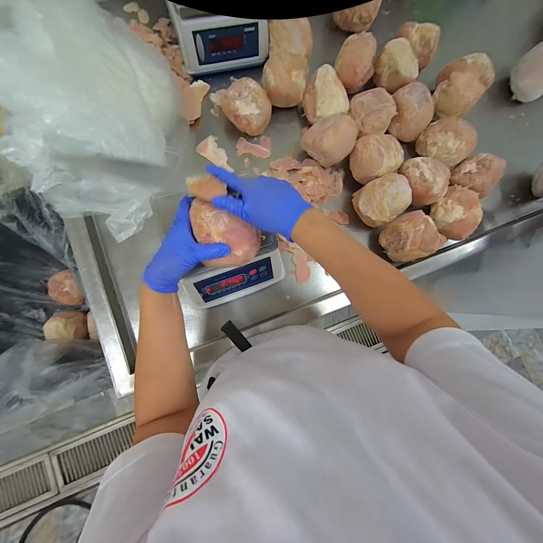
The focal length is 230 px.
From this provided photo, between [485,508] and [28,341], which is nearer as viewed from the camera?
[485,508]

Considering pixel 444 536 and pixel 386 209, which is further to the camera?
pixel 386 209

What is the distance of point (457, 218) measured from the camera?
567 mm

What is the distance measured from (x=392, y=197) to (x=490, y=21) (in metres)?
1.02

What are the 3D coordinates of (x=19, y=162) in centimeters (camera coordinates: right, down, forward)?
(-51.2, -22.2, 47.0)

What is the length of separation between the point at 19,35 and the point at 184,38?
33.0 centimetres

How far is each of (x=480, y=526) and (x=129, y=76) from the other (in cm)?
66.5

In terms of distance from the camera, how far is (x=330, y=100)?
24.15 inches

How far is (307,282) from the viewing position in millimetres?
594

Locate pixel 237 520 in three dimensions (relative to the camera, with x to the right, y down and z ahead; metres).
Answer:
(-0.023, 0.169, 0.157)

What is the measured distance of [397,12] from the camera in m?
0.80

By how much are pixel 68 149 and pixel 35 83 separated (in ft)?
0.34

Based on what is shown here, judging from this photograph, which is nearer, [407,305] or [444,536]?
[444,536]

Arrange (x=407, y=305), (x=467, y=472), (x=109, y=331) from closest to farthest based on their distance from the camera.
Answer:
(x=467, y=472)
(x=407, y=305)
(x=109, y=331)

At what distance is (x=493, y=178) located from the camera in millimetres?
588

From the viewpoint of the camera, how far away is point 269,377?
0.28 metres

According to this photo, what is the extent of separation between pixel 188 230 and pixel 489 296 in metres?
0.99

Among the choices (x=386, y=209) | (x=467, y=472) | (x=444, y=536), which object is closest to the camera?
(x=444, y=536)

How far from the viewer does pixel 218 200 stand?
0.34 metres

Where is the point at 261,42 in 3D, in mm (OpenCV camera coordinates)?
(-28, -612, 617)

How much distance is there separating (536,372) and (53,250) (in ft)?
7.88

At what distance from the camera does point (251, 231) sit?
0.36 meters

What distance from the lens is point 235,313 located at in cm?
56.6
